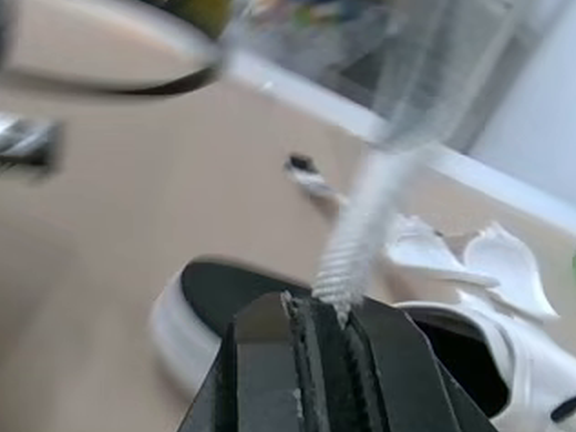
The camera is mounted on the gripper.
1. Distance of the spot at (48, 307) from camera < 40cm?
yes
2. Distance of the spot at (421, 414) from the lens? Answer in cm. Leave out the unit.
6.6
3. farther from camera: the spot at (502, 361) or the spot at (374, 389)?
spot at (502, 361)
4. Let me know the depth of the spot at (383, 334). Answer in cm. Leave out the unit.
7.7
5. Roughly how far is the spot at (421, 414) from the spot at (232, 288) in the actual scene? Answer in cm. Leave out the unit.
21.9
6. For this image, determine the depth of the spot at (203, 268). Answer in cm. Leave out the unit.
28.4
